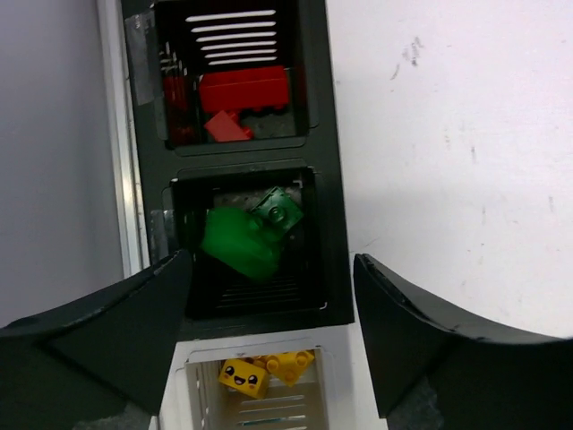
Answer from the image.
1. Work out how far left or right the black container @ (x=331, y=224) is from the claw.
Right: 1.2 inches.
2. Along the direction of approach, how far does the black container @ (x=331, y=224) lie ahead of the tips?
~1.3 inches.
